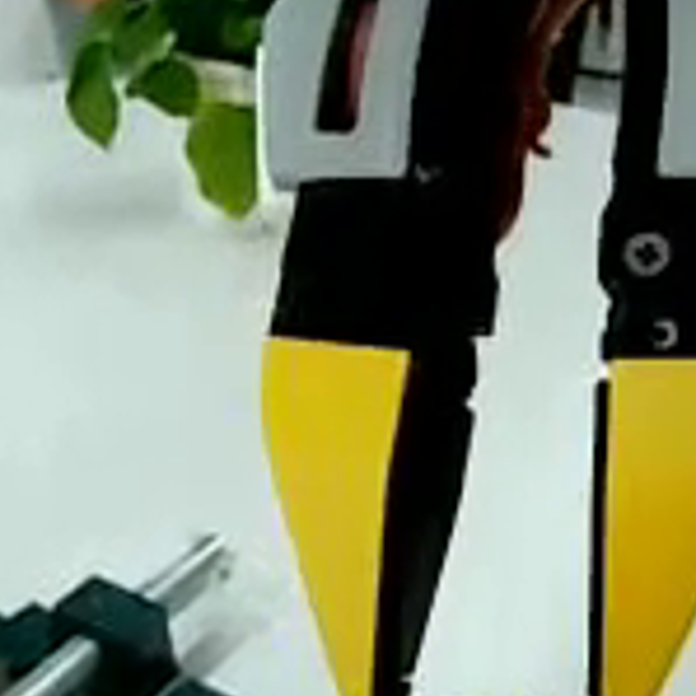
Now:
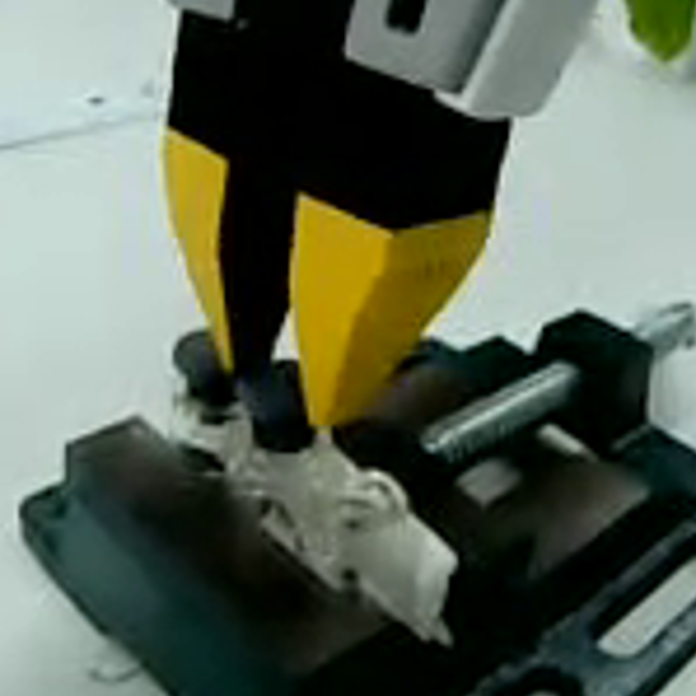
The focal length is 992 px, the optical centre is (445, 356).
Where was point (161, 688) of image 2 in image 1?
out of view
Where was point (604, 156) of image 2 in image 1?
[170, 343]
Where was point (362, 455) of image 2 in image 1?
out of view
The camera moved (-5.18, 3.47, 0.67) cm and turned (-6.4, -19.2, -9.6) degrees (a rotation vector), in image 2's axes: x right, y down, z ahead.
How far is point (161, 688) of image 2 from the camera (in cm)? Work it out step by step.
Match in image 1: out of view, so can't triangulate
Estimated depth ≈ 19.7 cm
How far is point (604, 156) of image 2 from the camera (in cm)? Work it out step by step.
Match in image 1: (170, 343)
Lens distortion: too large to triangulate
Estimated depth ≈ 55.4 cm
